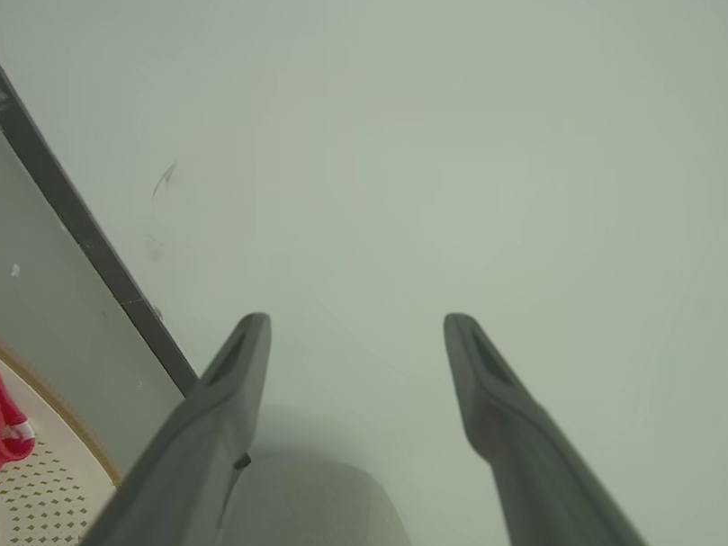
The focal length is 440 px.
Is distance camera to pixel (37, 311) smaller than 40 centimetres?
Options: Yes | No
No
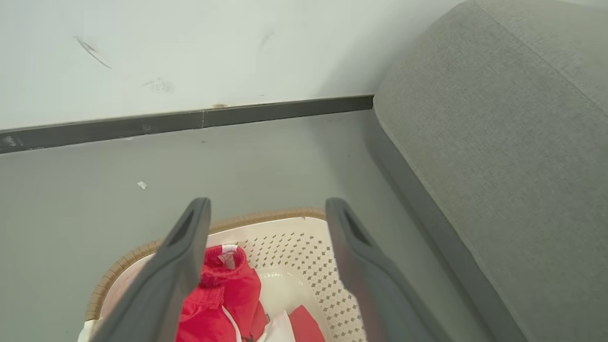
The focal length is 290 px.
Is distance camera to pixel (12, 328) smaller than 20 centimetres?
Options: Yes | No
No
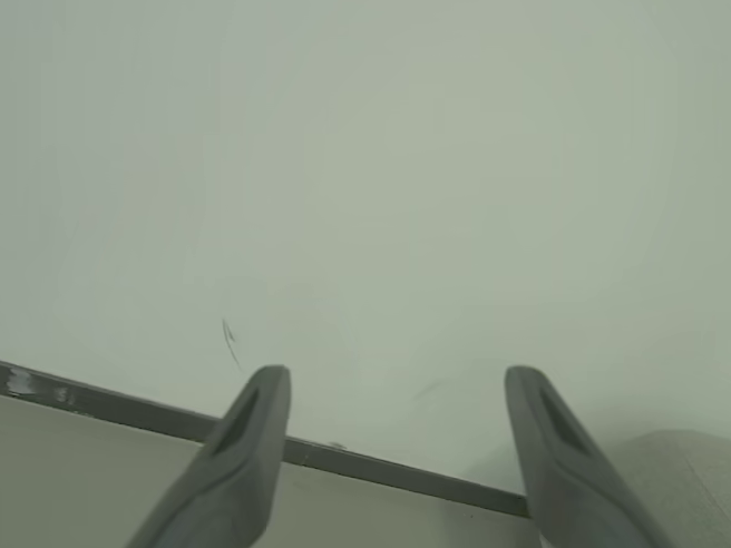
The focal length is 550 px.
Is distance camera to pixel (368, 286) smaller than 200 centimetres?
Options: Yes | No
Yes
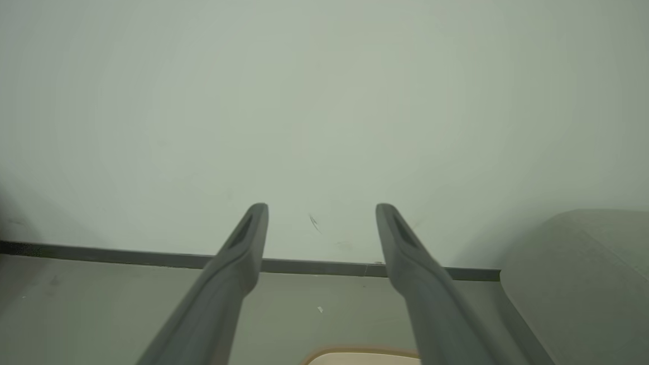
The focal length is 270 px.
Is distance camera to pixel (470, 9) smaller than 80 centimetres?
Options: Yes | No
Yes
